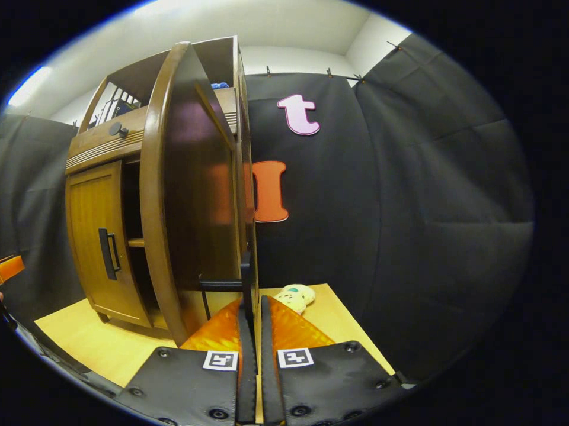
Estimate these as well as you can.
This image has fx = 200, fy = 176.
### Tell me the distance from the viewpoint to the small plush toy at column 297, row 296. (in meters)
About 0.640 meters

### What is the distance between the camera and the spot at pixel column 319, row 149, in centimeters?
About 93.2 centimeters

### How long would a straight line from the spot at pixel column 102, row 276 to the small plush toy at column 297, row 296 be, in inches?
About 25.7 inches

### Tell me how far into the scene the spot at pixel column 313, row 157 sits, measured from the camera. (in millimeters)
About 929 millimeters

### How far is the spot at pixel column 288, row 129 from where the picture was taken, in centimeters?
About 91.1 centimeters

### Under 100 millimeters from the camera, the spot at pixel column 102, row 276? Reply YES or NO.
NO

